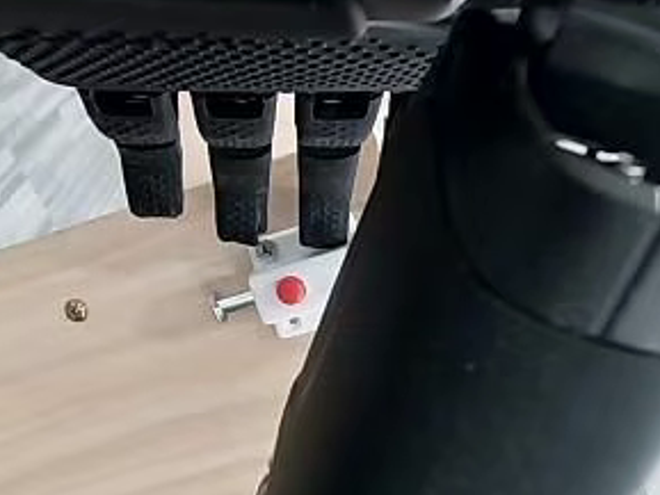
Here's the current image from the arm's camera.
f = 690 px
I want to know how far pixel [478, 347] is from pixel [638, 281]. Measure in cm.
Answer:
1.3 cm
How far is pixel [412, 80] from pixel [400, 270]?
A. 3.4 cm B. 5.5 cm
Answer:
A
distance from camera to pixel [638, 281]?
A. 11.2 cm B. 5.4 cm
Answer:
B
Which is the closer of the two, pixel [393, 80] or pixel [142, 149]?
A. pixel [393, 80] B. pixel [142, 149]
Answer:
A
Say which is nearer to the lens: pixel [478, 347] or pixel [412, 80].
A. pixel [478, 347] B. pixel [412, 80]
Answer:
A
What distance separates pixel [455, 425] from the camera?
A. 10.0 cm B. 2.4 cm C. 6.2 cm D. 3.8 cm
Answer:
C
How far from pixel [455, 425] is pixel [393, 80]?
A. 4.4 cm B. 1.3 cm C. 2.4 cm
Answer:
A
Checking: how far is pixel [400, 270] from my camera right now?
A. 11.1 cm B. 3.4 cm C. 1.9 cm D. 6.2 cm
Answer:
D
